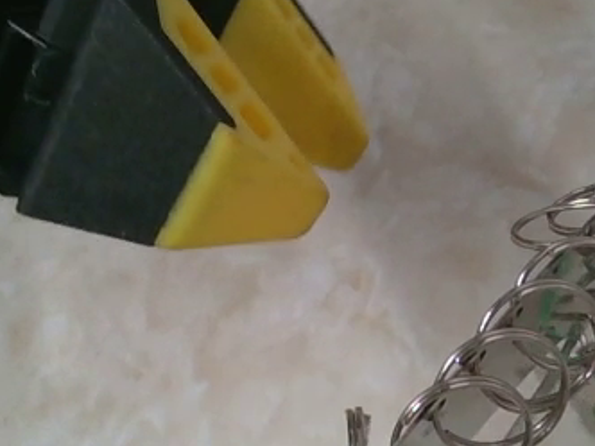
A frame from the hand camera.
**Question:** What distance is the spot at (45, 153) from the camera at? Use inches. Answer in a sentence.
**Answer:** The spot at (45, 153) sits 6.3 inches from the camera.

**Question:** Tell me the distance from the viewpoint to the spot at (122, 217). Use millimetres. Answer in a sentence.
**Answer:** The spot at (122, 217) sits 162 millimetres from the camera.

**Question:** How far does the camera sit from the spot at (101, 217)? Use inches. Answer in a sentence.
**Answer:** The range from the camera to the spot at (101, 217) is 6.4 inches.

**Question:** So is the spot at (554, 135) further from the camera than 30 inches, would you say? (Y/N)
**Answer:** N

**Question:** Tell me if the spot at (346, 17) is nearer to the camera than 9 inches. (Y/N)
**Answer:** N

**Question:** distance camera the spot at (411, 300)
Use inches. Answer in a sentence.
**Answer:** The spot at (411, 300) appears at a camera distance of 12.6 inches.

